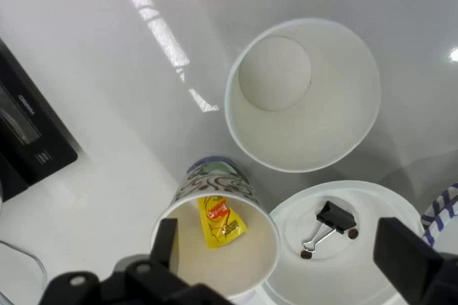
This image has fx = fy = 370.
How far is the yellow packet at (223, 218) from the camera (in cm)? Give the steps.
Real size ≈ 3.1 cm
Edge pixels: (202, 225), (236, 214)
Size in pixels = sqrt((236 - 202)^2 + (225 - 214)^2) = 36 px
Distance from the camera = focal length * real size / size in pixels = 370 * 3.1 / 36 = 31.9 cm
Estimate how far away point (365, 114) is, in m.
0.212
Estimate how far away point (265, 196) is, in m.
0.353
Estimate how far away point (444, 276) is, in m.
0.108
